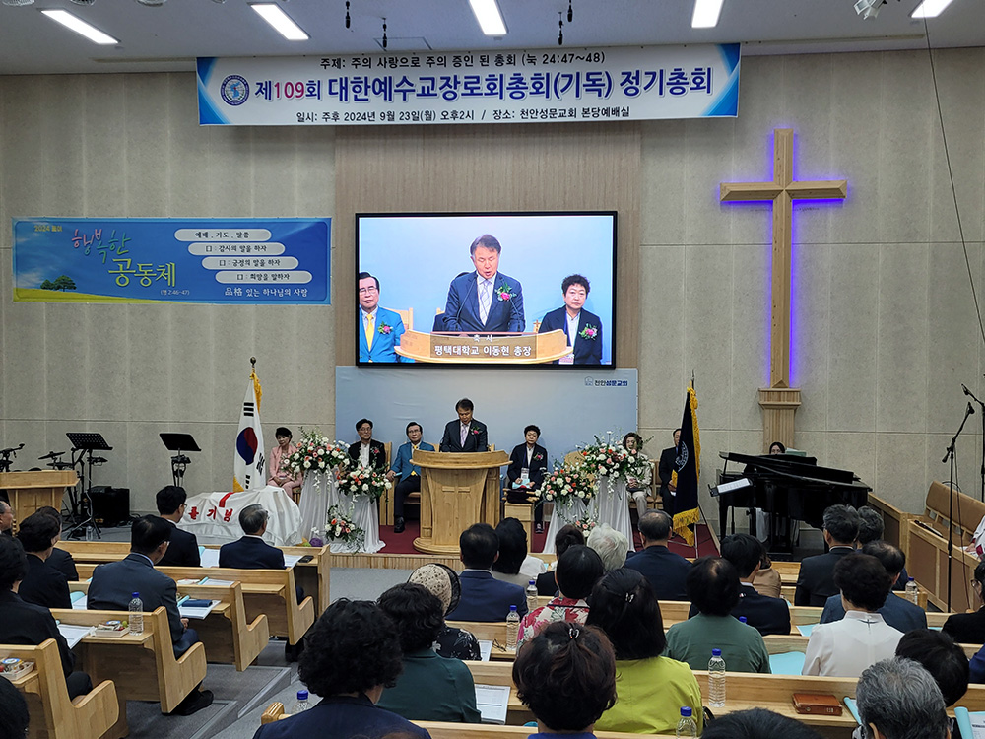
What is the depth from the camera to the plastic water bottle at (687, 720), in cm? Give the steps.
Edges: (686, 706), (686, 737)
Physical size across the line of sight ≈ 9.3 cm
Size in pixels = 737 − 706 = 31 px
Focal length ≈ 860 px
Depth = focal length × physical size / size in pixels = 860 × 9.3 / 31 = 258.0 cm
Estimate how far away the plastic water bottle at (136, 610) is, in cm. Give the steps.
Edges: (135, 592), (135, 635)
Physical size across the line of sight ≈ 19.8 cm
Size in pixels = 635 − 592 = 43 px
Depth = focal length × physical size / size in pixels = 860 × 19.8 / 43 = 396.0 cm
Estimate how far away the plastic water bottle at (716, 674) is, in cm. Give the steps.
Edges: (716, 648), (716, 708)
Physical size across the line of sight ≈ 21.0 cm
Size in pixels = 708 − 648 = 60 px
Depth = focal length × physical size / size in pixels = 860 × 21.0 / 60 = 301.0 cm
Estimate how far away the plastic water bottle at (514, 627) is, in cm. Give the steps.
Edges: (513, 604), (513, 650)
Physical size across the line of sight ≈ 20.4 cm
Size in pixels = 650 − 604 = 46 px
Depth = focal length × physical size / size in pixels = 860 × 20.4 / 46 = 381.4 cm
